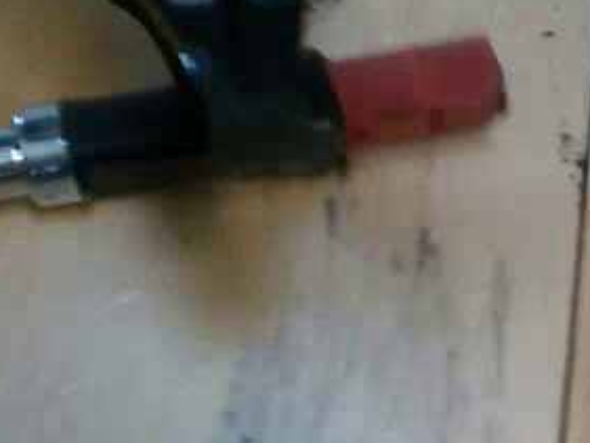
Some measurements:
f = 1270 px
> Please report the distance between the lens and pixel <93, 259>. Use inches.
~13.5 in
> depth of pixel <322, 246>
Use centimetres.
~34.8 cm
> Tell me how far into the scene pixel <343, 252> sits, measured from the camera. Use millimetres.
~348 mm
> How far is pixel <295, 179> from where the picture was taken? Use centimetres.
~35.9 cm
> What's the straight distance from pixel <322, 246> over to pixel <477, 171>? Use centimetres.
~5.1 cm
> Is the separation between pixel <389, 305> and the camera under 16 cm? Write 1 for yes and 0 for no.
0
